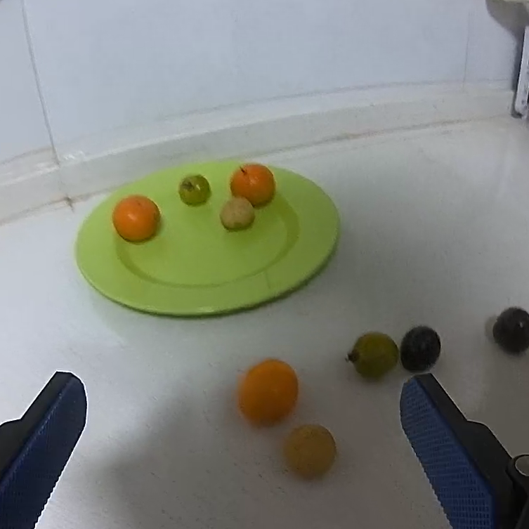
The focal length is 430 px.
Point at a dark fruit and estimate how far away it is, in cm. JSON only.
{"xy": [515, 329], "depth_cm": 23.2}
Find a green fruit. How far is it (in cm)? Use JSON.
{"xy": [374, 352], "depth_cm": 23.1}
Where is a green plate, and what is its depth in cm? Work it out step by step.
Position in the image: (191, 269)
Edges: (76, 258), (337, 219)
Apparent size = sqrt((337 - 76)**2 + (258 - 219)**2) = 264 px
Physical size ~ 21.2 cm
Distance from the camera = focal length * physical size / apparent size = 430 * 21.2 / 264 = 34.5 cm
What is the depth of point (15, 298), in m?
0.319
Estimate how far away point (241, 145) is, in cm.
48.4
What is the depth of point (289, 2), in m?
0.417
